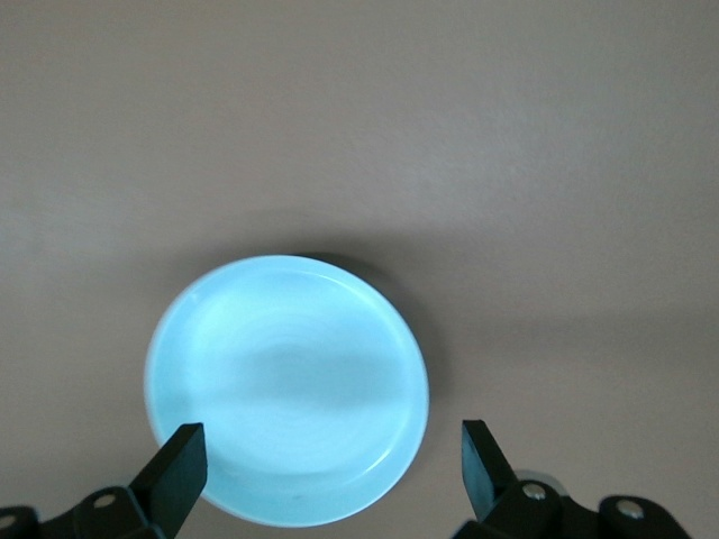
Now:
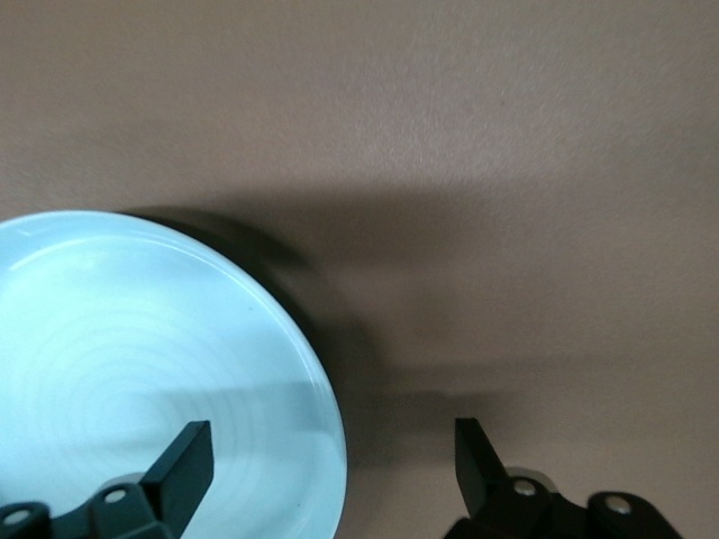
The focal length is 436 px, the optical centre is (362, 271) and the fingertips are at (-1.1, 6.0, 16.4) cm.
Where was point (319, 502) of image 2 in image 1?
[405, 432]
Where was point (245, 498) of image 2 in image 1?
[358, 429]
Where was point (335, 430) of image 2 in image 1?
[421, 380]
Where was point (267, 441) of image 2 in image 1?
[374, 390]
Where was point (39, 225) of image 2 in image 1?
[241, 266]
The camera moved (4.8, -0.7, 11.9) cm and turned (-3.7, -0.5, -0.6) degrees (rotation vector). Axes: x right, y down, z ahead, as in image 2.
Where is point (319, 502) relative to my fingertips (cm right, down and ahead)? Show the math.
Match in image 1: (405, 432)
Lens distortion: small
With the camera's turn undone = (405, 432) rotated by (3.7, 0.5, 0.6) degrees = (406, 401)
Parallax in y = 401 - 502 = -101 px
Pixels from centre = 401 - 271 = 130 px
Depth = (focal length * move down - pixels from centre * move ahead) / parallax = (436 * (-0.7) - 130 * 11.9) / (-101) = (-305.2 - 1547) / (-101) = -1852.2 / (-101) = 18.3 cm
Right of the camera: about -1.8 cm
Down from the camera: about 9.8 cm
From the fingertips = (right, down, depth) - fingertips = (-1.8, 9.8, 18.3) - (-1.1, 6.0, 16.4) = (-0.7, 3.8, 1.9) cm
Between the fingers? no
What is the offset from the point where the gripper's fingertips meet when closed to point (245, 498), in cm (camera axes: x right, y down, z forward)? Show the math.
Match in image 1: (358, 429)
Lens distortion: small
With the camera's turn undone = (358, 429) rotated by (3.7, 0.5, 0.6) degrees = (360, 398)
Parallax in x = 360 - 245 = 115 px
Pixels from centre = 360 - 362 = -2 px
Depth = (focal length * move right - pixels from centre * move ahead) / parallax = (436 * 4.8 - (-2) * 11.9) / 115 = (2092.8 - (-23.8)) / 115 = 2116.6 / 115 = 18.4 cm
Right of the camera = (x - centre x) * depth / focal length = (245 - 362) * 18.4 / 436 = -4.9 cm
Down from the camera = (y - centre y) * depth / focal length = (498 - 271) * 18.4 / 436 = 9.6 cm
From the fingertips = (right, down, depth) - fingertips = (-4.9, 9.6, 18.4) - (-1.1, 6.0, 16.4) = (-3.8, 3.6, 2.0) cm
Between the fingers? no
